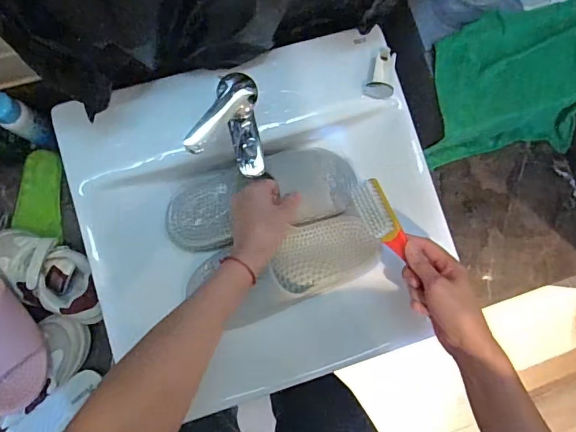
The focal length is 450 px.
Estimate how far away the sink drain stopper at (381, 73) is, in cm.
60.2
